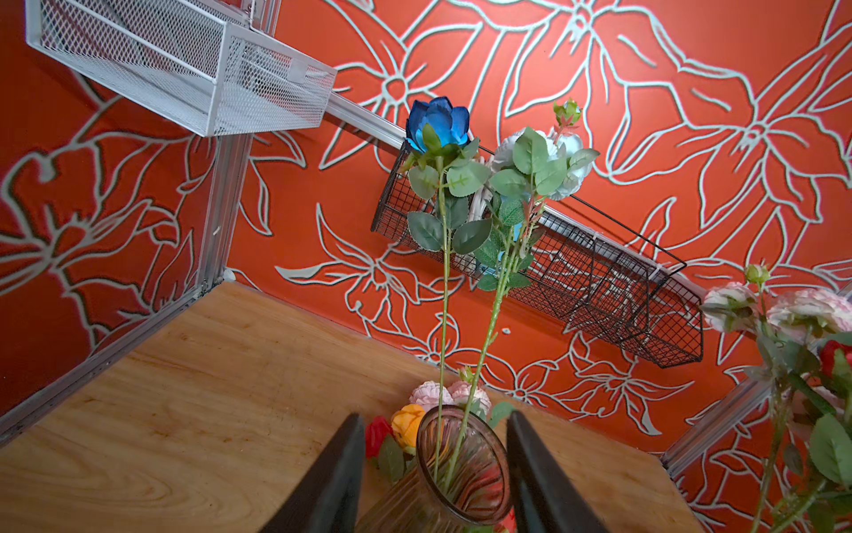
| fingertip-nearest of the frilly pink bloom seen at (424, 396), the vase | the vase |
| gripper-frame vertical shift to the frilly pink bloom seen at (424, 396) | down by 341 mm |
